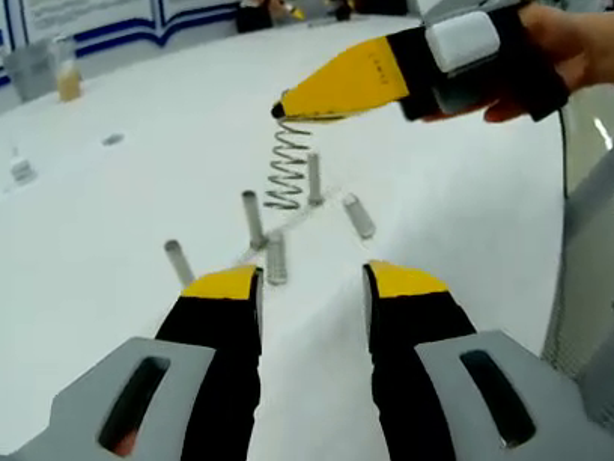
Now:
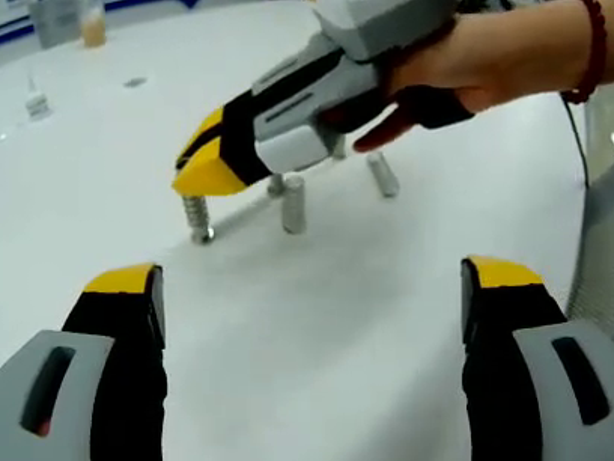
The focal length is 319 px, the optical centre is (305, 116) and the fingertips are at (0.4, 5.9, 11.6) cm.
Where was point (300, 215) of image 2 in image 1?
[282, 266]
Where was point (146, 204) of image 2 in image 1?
[142, 266]
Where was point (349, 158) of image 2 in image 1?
[325, 204]
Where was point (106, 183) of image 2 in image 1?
[100, 248]
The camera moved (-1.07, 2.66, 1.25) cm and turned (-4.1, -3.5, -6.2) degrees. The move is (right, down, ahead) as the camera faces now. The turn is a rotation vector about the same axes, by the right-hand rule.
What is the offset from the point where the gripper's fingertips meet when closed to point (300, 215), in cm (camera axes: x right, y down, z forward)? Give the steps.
Match in image 1: (282, 266)
Lens distortion: too large to triangulate
Estimated depth ≈ 23.3 cm
Right of the camera ≈ -0.4 cm
Down from the camera ≈ 7.5 cm
From the fingertips = (right, down, depth) - fingertips = (-0.4, 7.5, 23.3) - (0.4, 5.9, 11.6) = (-0.8, 1.6, 11.7) cm
Between the fingers? no
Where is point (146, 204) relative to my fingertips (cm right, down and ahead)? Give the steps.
Match in image 1: (142, 266)
Lens distortion: too large to triangulate
Estimated depth ≈ 24.0 cm
Right of the camera ≈ -13.5 cm
Down from the camera ≈ 7.4 cm
From the fingertips = (right, down, depth) - fingertips = (-13.5, 7.4, 24.0) - (0.4, 5.9, 11.6) = (-13.9, 1.5, 12.4) cm
Between the fingers? no
